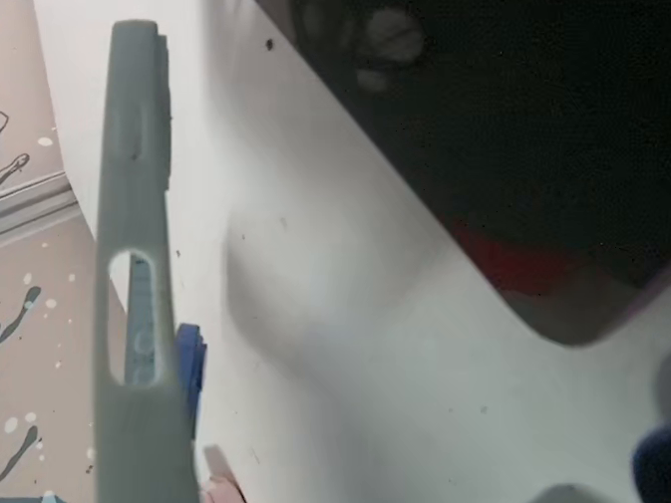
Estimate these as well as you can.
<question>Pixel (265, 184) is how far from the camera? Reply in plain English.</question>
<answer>21.2 cm.</answer>
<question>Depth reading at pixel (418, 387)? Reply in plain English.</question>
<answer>17.8 cm or so.</answer>
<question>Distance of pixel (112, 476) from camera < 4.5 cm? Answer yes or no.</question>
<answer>No.</answer>
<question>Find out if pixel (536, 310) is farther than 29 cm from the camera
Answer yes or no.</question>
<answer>No.</answer>
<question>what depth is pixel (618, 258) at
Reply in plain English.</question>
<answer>About 10.1 cm.</answer>
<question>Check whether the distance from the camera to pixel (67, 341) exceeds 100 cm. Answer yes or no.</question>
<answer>No.</answer>
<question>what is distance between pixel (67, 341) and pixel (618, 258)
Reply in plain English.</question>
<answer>Roughly 69.0 cm in a straight line.</answer>
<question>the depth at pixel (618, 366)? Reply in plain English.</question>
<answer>About 11.8 cm.</answer>
